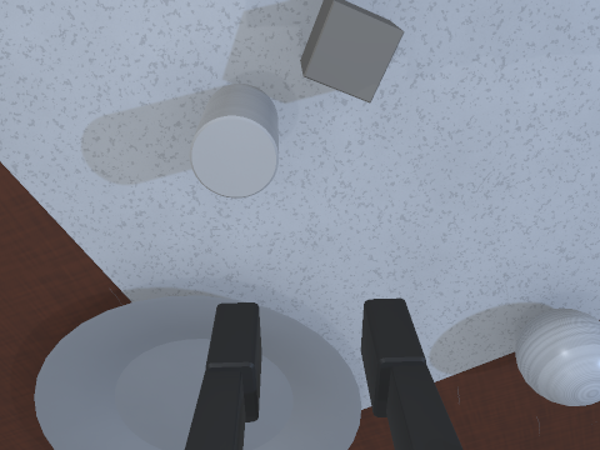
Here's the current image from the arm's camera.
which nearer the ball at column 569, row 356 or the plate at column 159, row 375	The ball.
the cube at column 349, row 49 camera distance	19.6 centimeters.
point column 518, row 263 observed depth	29.3 centimeters.
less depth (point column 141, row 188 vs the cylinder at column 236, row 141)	The cylinder at column 236, row 141.
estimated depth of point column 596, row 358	26.7 centimeters.
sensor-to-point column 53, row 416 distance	32.1 centimeters.
